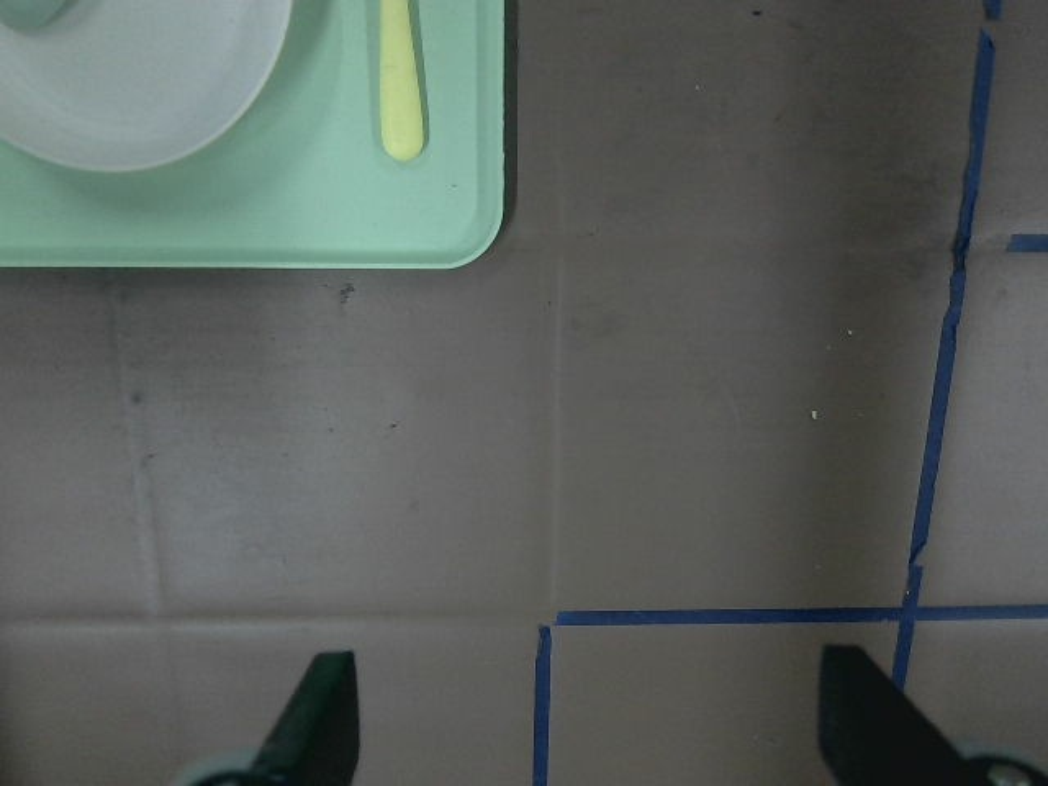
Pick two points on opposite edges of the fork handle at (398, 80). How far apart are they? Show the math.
Real size ≈ 2.2 cm
Endpoints: (379, 81), (420, 79)
Apparent size = √((420 - 379)² + (81 - 79)²) = 41 px
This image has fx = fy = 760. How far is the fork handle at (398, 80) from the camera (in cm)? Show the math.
Distance from the camera = focal length × real size / apparent size = 760 × 2.2 / 41 = 40.8 cm
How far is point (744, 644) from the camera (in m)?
0.496
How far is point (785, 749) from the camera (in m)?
0.517
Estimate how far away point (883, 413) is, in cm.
46.0
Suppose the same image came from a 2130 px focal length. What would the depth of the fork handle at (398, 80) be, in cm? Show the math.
Distance from the camera = focal length × real size / apparent size = 2130 × 2.2 / 41 = 114.3 cm
